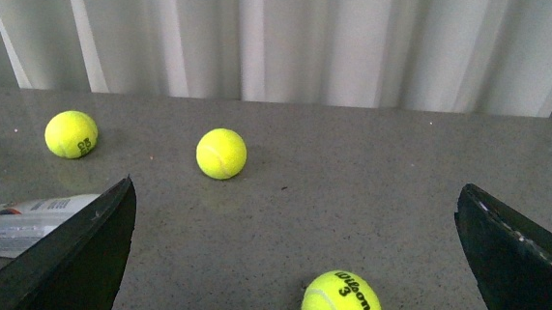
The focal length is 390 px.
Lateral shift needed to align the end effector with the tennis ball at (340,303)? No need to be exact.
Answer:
2 inches right
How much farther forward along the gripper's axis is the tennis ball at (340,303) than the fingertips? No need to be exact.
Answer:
4 inches
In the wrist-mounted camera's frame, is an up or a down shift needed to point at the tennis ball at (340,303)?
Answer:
down
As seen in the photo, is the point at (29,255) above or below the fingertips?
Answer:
below
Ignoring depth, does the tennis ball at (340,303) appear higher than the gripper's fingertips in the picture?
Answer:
no
